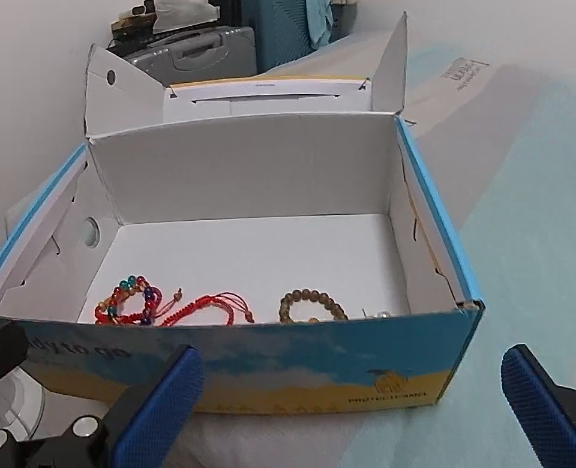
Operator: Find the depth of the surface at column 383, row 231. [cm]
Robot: 37.7 cm
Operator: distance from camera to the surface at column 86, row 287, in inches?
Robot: 13.9 in
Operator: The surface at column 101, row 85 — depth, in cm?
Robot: 38.3 cm
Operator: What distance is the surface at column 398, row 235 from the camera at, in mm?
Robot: 346 mm
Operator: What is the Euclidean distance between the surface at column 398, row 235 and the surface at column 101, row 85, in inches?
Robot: 15.2 in
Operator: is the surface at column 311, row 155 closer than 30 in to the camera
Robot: yes
